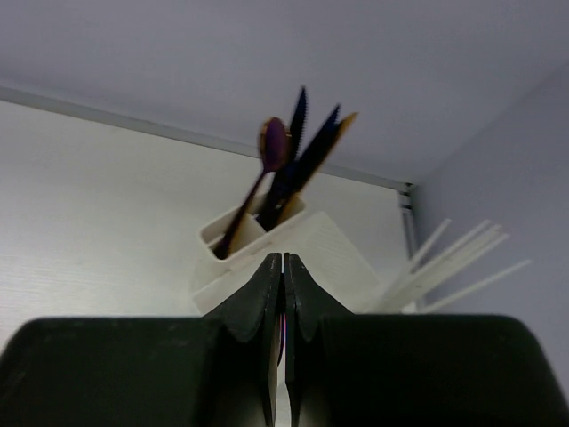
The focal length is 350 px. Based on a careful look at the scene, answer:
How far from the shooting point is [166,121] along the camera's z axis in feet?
1.832

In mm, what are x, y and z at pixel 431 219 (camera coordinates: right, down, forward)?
(270, 13, 628)

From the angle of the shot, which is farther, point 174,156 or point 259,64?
point 174,156

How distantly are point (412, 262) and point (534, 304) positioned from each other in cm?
17.5

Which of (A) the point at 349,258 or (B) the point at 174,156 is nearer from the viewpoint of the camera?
(A) the point at 349,258

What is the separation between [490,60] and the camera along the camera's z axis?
1.477 ft

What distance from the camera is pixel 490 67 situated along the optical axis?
0.459m

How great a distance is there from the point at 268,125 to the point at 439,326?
1.057 ft

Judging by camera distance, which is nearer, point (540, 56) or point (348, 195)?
point (540, 56)

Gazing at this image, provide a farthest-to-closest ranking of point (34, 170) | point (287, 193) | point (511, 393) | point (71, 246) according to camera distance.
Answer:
1. point (34, 170)
2. point (71, 246)
3. point (287, 193)
4. point (511, 393)

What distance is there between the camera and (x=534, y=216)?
17.71 inches

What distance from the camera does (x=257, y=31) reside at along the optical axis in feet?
1.401

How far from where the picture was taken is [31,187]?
44.0cm

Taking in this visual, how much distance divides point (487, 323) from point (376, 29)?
46.1 centimetres

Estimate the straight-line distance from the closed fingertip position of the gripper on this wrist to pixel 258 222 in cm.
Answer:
26.3

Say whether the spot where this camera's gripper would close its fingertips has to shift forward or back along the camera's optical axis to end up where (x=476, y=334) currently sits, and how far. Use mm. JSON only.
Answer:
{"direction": "back", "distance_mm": 116}

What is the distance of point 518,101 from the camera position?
19.75 inches

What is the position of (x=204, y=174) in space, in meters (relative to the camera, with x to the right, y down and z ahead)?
(-0.116, -0.056, 0.531)

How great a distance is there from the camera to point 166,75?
0.484 m

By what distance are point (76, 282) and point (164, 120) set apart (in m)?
0.278

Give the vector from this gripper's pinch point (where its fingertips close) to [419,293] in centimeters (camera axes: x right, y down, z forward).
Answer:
(13.3, 5.8, 18.8)

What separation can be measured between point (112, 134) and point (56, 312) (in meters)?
0.258

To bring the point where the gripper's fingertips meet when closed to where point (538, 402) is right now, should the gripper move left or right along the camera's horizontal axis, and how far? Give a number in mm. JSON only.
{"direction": "right", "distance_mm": 22}

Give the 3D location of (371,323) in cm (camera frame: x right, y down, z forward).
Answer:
(0.9, 1.1, 3.4)

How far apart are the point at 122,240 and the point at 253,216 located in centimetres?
17.7

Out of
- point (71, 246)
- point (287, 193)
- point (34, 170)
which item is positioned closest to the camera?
point (287, 193)

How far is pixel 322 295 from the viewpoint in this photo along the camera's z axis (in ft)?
0.312
